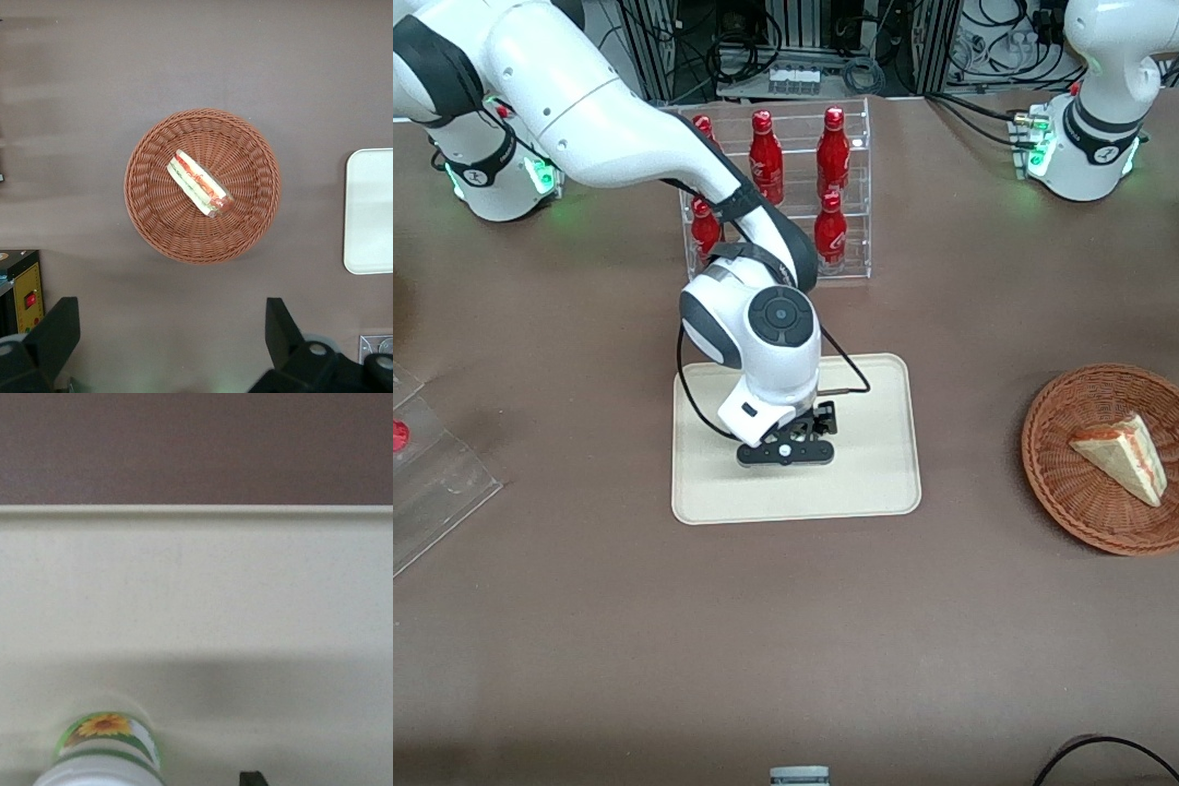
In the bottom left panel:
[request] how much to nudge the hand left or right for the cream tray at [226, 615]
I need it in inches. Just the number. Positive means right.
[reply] +2.0
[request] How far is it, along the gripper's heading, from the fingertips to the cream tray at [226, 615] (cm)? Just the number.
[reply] 6.4
